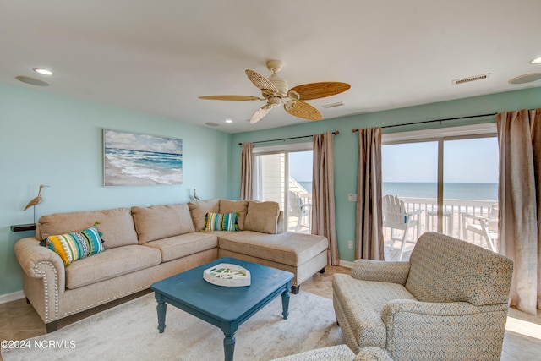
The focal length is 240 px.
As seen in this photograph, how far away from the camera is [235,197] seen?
210 inches

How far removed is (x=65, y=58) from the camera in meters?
2.06

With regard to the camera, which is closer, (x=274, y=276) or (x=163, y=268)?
(x=274, y=276)

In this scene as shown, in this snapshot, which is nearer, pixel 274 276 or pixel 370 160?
pixel 274 276

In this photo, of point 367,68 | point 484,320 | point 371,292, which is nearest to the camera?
point 484,320

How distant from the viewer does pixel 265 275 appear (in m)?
2.32

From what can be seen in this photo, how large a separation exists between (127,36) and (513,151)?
3888 millimetres

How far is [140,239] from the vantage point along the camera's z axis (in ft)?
10.7

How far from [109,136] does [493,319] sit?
4378 mm

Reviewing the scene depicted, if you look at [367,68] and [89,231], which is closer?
[367,68]

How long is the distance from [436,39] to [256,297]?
2381 mm

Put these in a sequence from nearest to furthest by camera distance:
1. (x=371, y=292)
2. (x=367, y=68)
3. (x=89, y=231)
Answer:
(x=371, y=292), (x=367, y=68), (x=89, y=231)

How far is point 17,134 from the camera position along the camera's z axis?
2.69 metres

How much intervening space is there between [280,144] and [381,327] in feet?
11.9

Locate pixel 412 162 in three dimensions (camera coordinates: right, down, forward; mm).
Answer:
(2061, -258, 3469)

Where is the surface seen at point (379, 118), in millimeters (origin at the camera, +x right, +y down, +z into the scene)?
(1641, -932, 3600)

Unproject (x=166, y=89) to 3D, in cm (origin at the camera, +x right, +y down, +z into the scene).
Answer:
(-120, -106, 276)

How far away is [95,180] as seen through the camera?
3.29m

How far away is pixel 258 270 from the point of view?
2424 mm

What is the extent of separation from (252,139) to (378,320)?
13.5 ft

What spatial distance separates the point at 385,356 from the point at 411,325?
0.59 metres

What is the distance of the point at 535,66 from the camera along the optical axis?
2.13 m

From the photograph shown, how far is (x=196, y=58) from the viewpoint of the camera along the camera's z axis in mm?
2049
